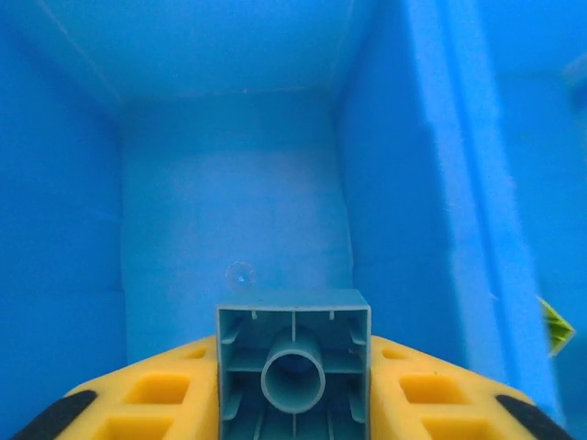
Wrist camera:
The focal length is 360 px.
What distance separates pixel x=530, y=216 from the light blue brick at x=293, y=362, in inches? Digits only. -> 7.8
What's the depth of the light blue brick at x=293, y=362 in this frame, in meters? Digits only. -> 0.085
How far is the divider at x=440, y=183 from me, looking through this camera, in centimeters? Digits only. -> 10.5
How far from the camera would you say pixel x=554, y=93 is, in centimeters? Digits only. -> 22.9
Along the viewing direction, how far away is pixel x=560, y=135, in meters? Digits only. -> 0.225
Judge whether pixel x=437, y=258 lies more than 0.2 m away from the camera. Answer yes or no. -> No
